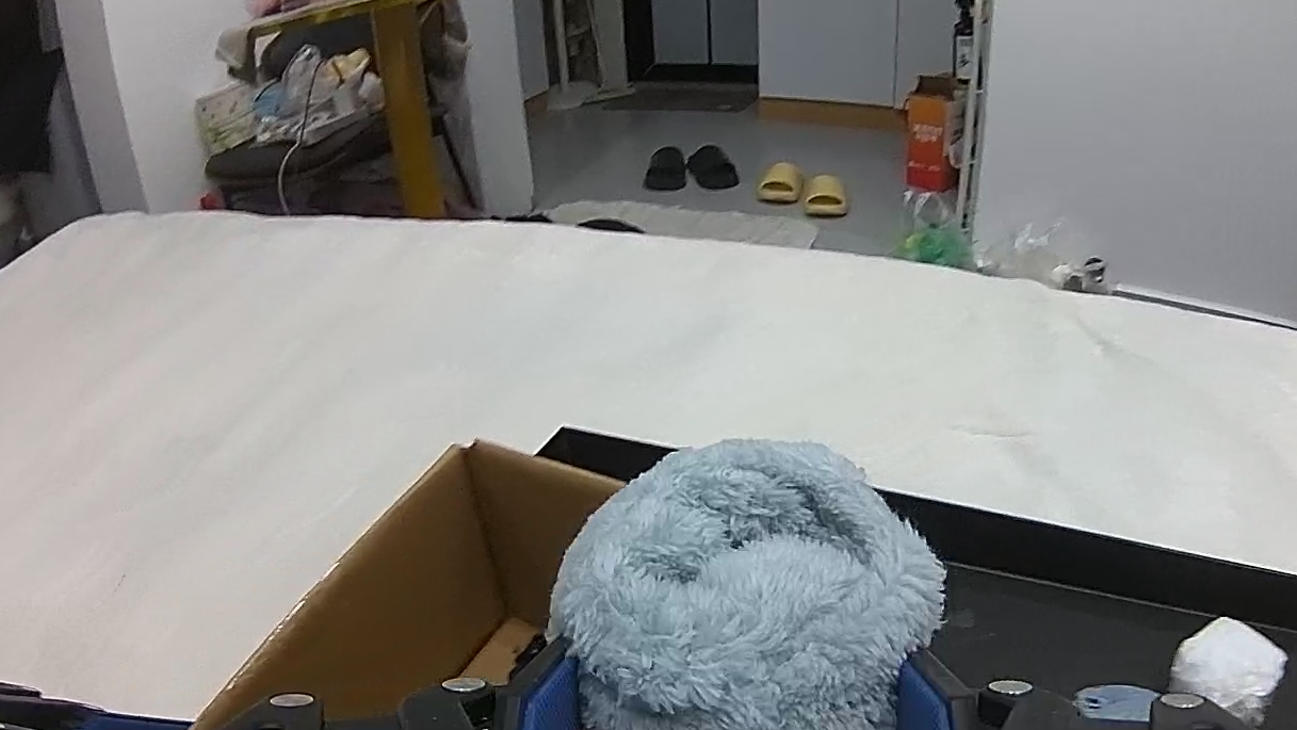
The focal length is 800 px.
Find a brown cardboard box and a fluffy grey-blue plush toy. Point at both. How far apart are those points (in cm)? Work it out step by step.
Brown cardboard box: at (442, 589), depth ≈ 26.1 cm
Fluffy grey-blue plush toy: at (745, 603), depth ≈ 12.7 cm
Gap in the image plane ≈ 10.5 cm
Depth gap = 26.1 - 12.7 = 13.4 cm
Distance = √(gap in the image plane² + depth gap²) = √(10.5² + 13.4²) = 17.0 cm
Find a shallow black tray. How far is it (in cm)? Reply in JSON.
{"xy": [1058, 609], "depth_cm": 30.4}
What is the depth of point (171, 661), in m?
0.29
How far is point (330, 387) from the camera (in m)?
0.48
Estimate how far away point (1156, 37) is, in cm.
103.9
